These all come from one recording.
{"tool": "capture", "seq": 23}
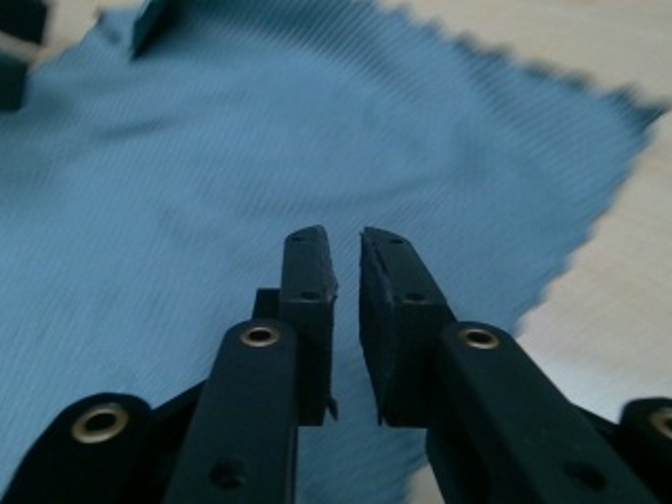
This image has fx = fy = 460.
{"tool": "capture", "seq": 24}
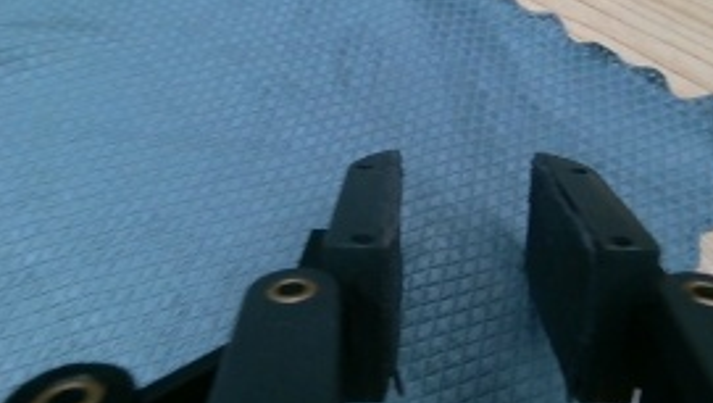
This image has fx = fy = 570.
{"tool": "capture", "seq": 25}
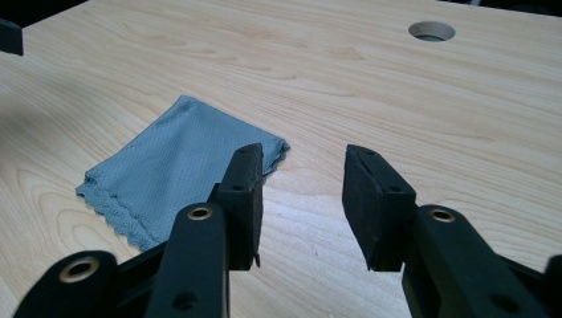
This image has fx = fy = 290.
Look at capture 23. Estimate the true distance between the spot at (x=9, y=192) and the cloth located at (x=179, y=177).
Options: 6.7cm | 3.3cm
6.7cm
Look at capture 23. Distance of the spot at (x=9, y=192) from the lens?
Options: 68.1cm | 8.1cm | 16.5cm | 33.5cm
16.5cm
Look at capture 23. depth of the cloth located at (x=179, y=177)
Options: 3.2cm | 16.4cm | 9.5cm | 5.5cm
16.4cm
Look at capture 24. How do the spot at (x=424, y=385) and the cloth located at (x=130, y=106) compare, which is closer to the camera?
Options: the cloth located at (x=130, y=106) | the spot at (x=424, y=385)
the spot at (x=424, y=385)
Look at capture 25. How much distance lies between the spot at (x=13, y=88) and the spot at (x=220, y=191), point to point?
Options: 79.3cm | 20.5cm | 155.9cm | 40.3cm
40.3cm
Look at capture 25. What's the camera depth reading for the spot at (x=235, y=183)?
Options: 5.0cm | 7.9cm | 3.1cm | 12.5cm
7.9cm
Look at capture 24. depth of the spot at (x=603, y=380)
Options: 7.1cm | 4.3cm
7.1cm
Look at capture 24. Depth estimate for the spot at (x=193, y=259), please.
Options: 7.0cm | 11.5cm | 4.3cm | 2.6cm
11.5cm
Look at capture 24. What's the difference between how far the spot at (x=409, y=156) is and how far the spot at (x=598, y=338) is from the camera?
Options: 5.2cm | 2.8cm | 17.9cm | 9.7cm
5.2cm
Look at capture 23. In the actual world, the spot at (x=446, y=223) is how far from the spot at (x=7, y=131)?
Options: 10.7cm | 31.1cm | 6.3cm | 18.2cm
18.2cm
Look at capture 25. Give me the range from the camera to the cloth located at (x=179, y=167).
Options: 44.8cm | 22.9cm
22.9cm
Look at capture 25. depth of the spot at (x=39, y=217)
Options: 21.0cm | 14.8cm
21.0cm
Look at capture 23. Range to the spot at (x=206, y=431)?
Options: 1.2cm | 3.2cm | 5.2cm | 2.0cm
5.2cm
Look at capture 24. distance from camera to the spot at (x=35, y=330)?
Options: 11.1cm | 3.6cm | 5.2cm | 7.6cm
11.1cm
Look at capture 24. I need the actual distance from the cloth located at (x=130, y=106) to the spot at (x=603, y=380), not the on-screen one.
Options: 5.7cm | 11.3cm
11.3cm
